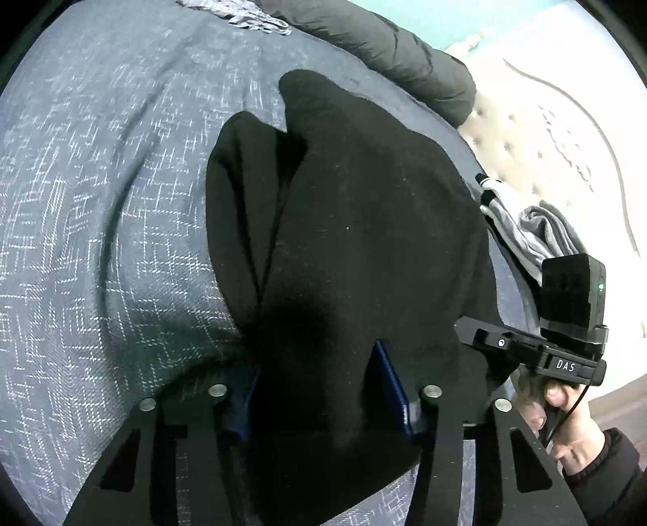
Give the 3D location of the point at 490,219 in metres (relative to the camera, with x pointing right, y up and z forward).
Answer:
(0.409, 0.125, 0.486)

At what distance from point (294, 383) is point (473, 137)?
1.088 meters

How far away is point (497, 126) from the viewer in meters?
0.652

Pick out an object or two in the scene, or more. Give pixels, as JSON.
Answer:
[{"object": "blue-grey bedspread", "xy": [101, 226]}, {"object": "bunched black garment", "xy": [347, 251]}]

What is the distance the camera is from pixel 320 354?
89mm

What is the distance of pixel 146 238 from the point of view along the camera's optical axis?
8.9cm

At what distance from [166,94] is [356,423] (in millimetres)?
234

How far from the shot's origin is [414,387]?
0.242ft

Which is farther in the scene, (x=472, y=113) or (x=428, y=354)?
(x=472, y=113)

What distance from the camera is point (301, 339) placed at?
3.58 inches

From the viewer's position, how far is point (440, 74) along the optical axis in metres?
0.578

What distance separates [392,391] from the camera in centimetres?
7.7

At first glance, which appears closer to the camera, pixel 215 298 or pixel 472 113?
pixel 215 298

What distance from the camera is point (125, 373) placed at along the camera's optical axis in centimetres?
6.7

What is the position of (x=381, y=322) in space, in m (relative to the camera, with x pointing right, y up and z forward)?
(0.027, -0.024, 0.109)

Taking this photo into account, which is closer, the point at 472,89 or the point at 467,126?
the point at 472,89

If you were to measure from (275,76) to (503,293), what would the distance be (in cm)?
49.5

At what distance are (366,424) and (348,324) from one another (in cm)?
4.2
